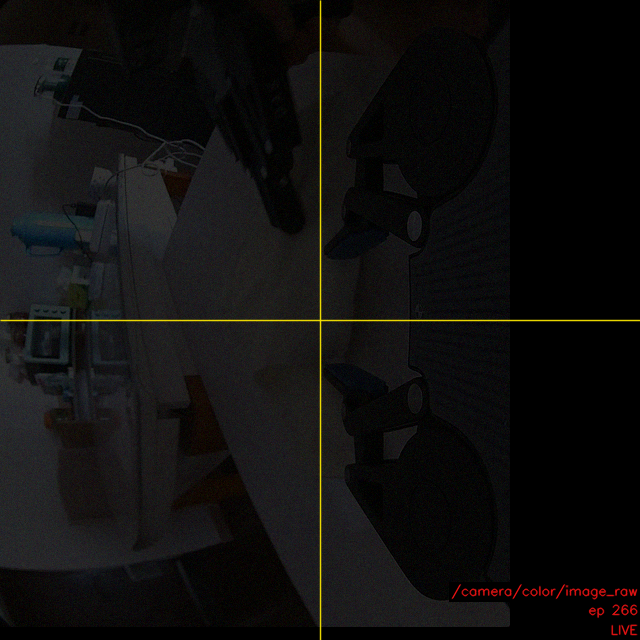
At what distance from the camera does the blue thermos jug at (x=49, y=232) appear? Approximately 79.7 cm
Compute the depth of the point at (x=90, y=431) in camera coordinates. Approximately 124.4 cm
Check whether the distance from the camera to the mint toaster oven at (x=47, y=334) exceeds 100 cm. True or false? True
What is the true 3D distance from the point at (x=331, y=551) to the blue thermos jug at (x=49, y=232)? Approximately 110.4 cm
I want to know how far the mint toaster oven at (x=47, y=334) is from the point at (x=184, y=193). Approximately 127.2 cm
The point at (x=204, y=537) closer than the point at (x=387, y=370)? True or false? False
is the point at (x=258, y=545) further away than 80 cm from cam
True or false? True
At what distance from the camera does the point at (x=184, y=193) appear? Approximately 101.9 cm
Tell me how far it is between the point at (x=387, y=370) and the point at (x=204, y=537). Approximately 184.2 cm
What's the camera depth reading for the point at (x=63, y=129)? Approximately 97.2 cm
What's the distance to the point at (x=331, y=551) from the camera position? Approximately 17.5 cm
